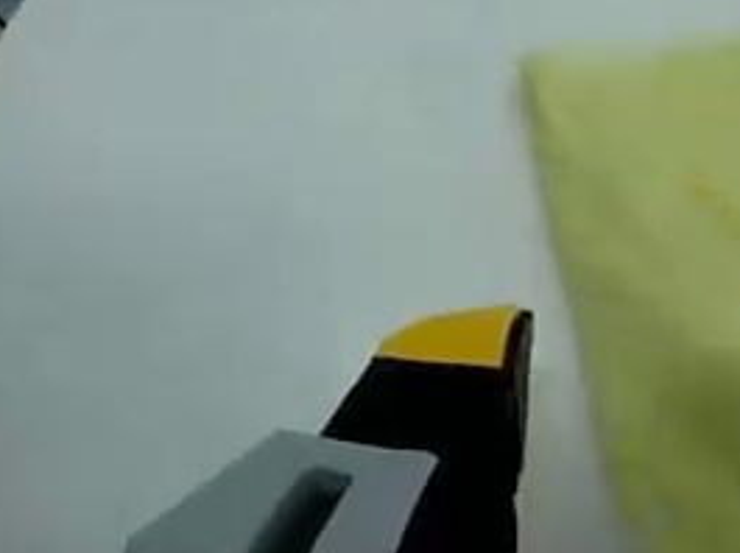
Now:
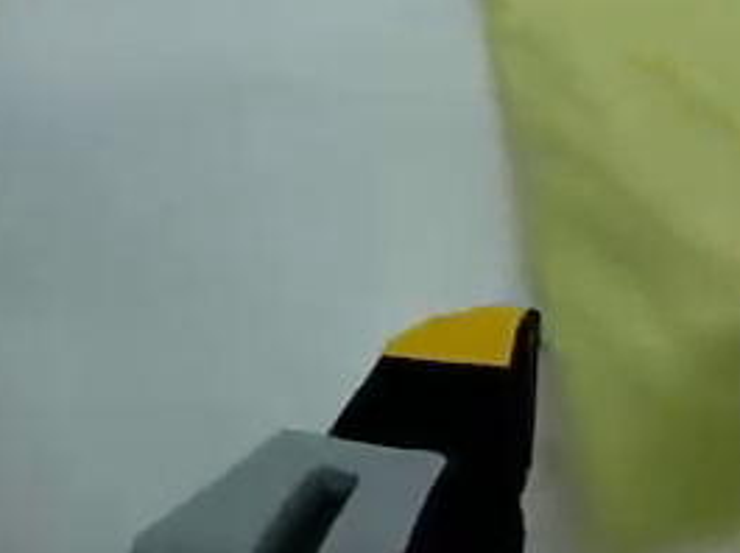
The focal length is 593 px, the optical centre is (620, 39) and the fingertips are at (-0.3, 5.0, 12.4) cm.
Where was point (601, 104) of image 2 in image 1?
[654, 232]
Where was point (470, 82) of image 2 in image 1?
[516, 213]
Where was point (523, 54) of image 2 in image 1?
[573, 184]
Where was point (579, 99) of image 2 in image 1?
[634, 234]
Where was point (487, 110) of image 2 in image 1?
[538, 247]
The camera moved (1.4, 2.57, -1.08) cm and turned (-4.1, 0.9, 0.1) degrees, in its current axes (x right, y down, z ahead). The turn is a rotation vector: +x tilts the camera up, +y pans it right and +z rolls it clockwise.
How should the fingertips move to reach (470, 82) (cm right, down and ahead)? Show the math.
Same point in image 1: (516, 213)
Lens distortion: small
Corrected for the turn = (516, 213) rotated by (4.1, -0.9, -0.1) degrees = (509, 168)
Parallax in y = 168 - 82 = 86 px
Pixels from centre = 168 - 39 = 129 px
Depth = (focal length × move down - pixels from centre × move ahead) / parallax = (593 × 2.57 - 129 × (-1.08)) / 86 = (1524.01 - (-139.32)) / 86 = 1663.33 / 86 = 19.3 cm
Right of the camera = (x - centre x) × depth / focal length = (470 - 620) × 19.3 / 593 = -4.9 cm
Down from the camera = (y - centre y) × depth / focal length = (82 - 39) × 19.3 / 593 = 1.4 cm
Offset = (right, down, depth) - fingertips = (-4.9, 1.4, 19.3) - (-0.3, 5.0, 12.4) = (-4.6, -3.6, 6.9) cm
Between the fingers? no
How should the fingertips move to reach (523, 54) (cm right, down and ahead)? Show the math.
Same point in image 1: (573, 184)
Lens distortion: small
Corrected for the turn = (573, 184) rotated by (4.1, -0.9, -0.1) degrees = (565, 140)
Parallax in y = 140 - 54 = 86 px
Pixels from centre = 140 - 39 = 101 px
Depth = (focal length × move down - pixels from centre × move ahead) / parallax = (593 × 2.57 - 101 × (-1.08)) / 86 = (1524.01 - (-109.08)) / 86 = 1633.09 / 86 = 19.0 cm
Right of the camera = (x - centre x) × depth / focal length = (523 - 620) × 19.0 / 593 = -3.1 cm
Down from the camera = (y - centre y) × depth / focal length = (54 - 39) × 19.0 / 593 = 0.5 cm
Offset = (right, down, depth) - fingertips = (-3.1, 0.5, 19.0) - (-0.3, 5.0, 12.4) = (-2.8, -4.5, 6.6) cm
Between the fingers? no
